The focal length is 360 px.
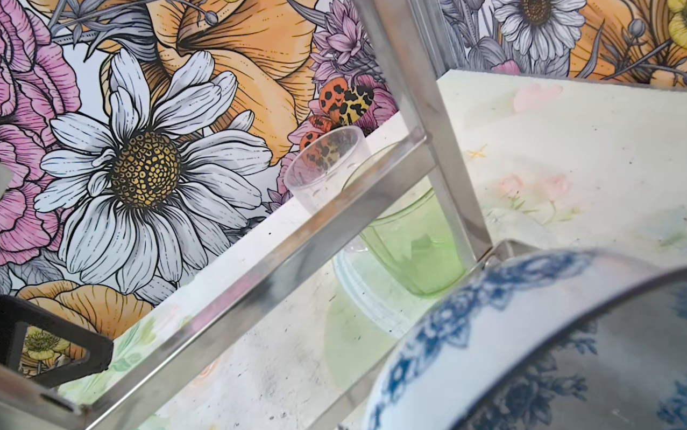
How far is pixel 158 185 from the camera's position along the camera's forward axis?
53.2 centimetres

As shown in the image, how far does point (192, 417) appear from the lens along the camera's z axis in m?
0.32

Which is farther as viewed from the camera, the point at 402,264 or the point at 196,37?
the point at 196,37

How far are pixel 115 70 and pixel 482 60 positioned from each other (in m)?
0.49

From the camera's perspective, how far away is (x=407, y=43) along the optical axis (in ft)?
0.41

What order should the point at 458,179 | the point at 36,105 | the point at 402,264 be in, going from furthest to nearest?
the point at 36,105 → the point at 402,264 → the point at 458,179

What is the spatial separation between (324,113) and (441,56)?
0.21 m

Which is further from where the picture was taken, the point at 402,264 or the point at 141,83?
the point at 141,83

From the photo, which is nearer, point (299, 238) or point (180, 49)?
point (299, 238)

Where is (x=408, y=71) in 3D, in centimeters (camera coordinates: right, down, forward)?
(2.3, -4.5, 12.9)

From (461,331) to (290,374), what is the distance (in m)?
0.26

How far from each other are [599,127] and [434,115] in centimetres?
26.0

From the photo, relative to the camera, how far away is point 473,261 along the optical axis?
169 millimetres

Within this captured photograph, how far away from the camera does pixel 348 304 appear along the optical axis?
31.6 cm

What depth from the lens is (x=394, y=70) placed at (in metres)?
0.13

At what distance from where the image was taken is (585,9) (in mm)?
365

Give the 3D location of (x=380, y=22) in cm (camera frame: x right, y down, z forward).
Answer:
(1.2, -5.6, 12.2)

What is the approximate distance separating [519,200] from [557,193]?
2.8cm

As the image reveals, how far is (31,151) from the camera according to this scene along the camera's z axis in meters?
0.47

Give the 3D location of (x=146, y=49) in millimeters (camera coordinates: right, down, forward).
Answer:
(-238, -184, 480)

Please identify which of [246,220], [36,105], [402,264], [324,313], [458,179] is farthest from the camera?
[246,220]

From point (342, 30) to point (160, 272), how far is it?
43.5cm

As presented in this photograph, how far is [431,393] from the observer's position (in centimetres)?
5.8
